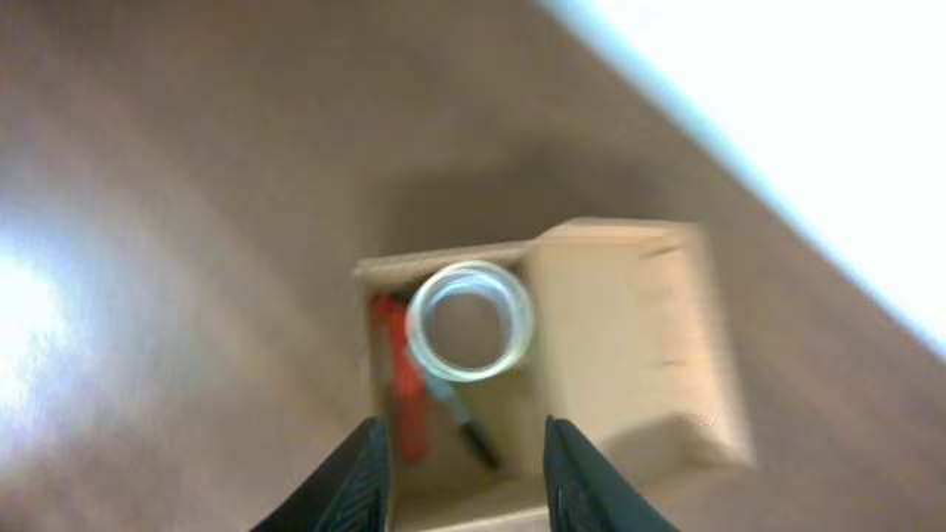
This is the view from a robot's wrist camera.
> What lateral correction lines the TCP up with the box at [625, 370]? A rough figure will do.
Lining my fingers up with the box takes a sideways move of 114 mm right.
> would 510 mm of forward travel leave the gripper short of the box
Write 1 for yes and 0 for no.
0
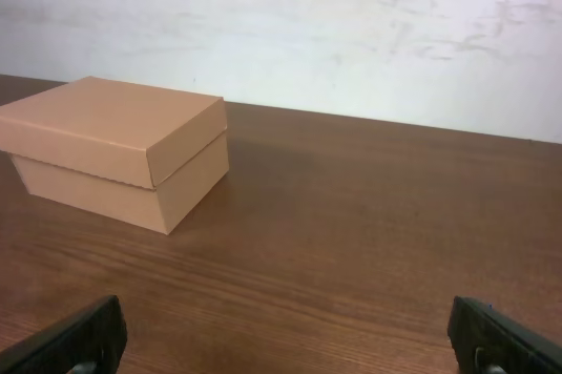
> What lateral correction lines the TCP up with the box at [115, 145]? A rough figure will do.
Lining my fingers up with the box takes a sideways move of 154 mm left.
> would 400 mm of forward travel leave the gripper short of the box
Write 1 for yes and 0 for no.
0
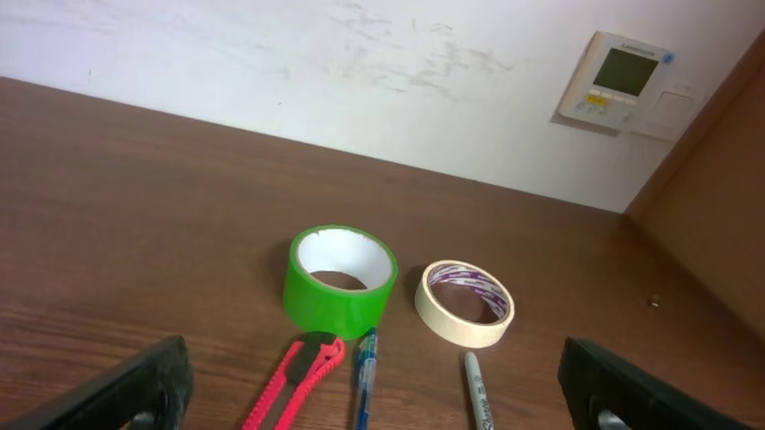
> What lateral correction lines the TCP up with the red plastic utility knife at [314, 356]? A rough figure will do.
Lining my fingers up with the red plastic utility knife takes a sideways move of 47 mm left.
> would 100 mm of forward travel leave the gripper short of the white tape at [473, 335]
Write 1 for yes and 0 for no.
1
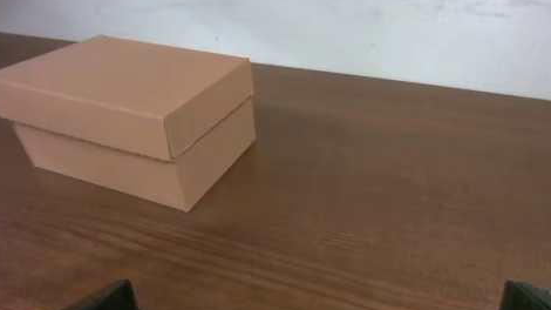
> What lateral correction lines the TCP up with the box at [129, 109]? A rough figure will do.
Lining my fingers up with the box takes a sideways move of 152 mm left.
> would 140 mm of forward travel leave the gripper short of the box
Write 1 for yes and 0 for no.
1
